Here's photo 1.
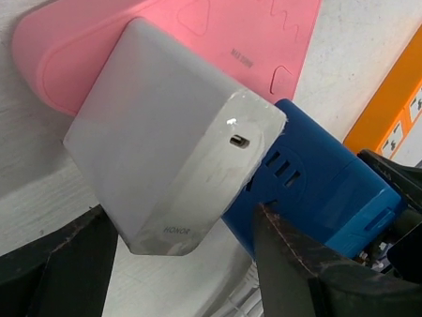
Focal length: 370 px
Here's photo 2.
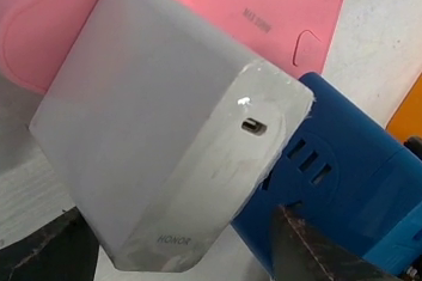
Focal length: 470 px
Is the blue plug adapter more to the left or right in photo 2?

right

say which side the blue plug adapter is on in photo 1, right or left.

right

